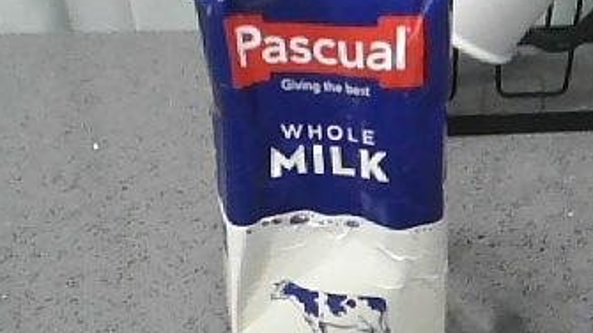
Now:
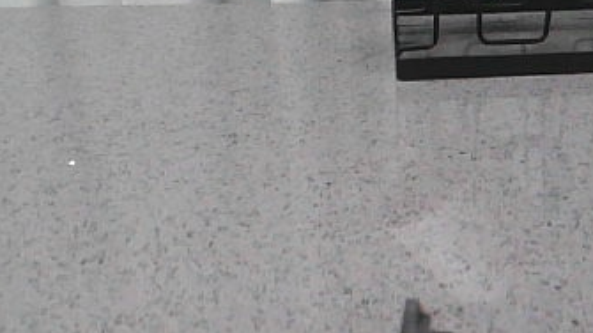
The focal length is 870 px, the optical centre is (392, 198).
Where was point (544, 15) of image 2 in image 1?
[565, 58]
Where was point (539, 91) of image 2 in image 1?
[556, 153]
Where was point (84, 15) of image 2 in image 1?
[96, 41]
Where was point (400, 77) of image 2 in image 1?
hidden
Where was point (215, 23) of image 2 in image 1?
hidden
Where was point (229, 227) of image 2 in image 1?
hidden
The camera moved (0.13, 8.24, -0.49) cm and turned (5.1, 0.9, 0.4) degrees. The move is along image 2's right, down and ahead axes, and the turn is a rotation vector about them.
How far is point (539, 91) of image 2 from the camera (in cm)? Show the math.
In image 1: (556, 153)
Lens distortion: small
With the camera's turn undone = (556, 153) rotated by (-5.1, -0.9, -0.4) degrees = (542, 229)
Shift in y = 229 - 91 = 138 px
Pixels from centre = 229 - 198 = 31 px
Depth = (focal length * move down - pixels from centre * move ahead) / shift = (870 * 8.24 - 31 * (-0.49)) / 138 = (7168.8 - (-15.19)) / 138 = 7183.99 / 138 = 52.1 cm
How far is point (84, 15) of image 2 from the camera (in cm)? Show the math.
In image 1: (96, 41)
Lens distortion: small
With the camera's turn undone = (96, 41) rotated by (-5.1, -0.9, -0.4) degrees = (83, 121)
Shift in y = 121 - 15 = 106 px
Pixels from centre = 121 - 198 = -77 px
Depth = (focal length * move down - pixels from centre * move ahead) / shift = (870 * 8.24 - (-77) * (-0.49)) / 106 = (7168.8 - 37.73) / 106 = 7131.07 / 106 = 67.3 cm
